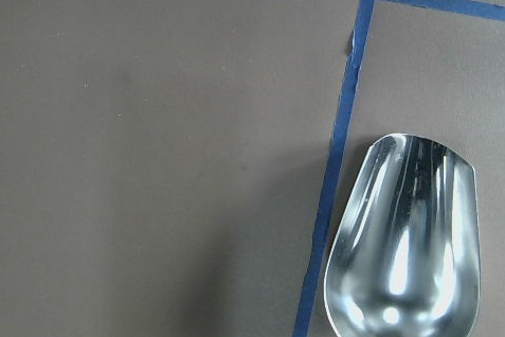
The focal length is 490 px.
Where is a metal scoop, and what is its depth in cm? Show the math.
Pixel: (401, 278)
Opposite edges: (329, 255), (479, 255)
Apparent size = 479 - 329 = 150 px
Actual size ≈ 9.7 cm
Depth = focal length * actual size / apparent size = 490 * 9.7 / 150 = 31.7 cm
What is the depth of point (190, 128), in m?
0.353
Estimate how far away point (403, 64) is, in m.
0.340
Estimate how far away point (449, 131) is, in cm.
34.0
